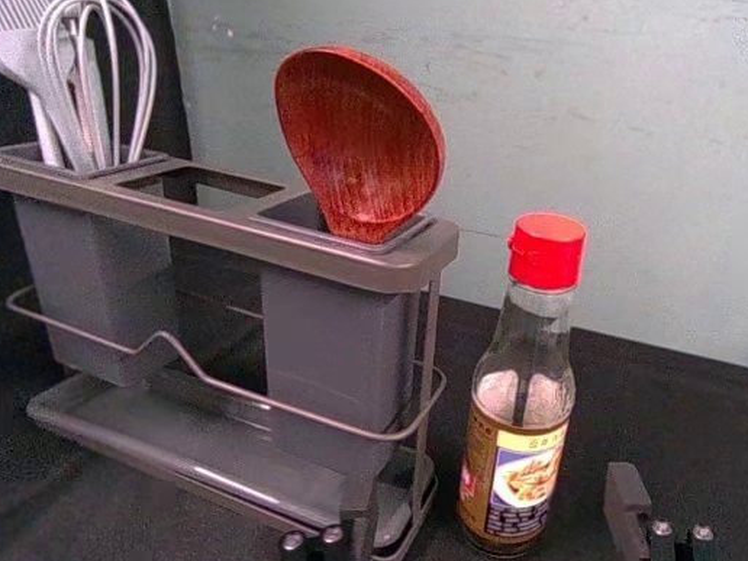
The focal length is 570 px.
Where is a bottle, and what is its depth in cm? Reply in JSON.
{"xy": [522, 405], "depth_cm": 24.4}
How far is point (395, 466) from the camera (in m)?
0.305
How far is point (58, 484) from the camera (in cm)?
29.5
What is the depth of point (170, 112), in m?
0.845
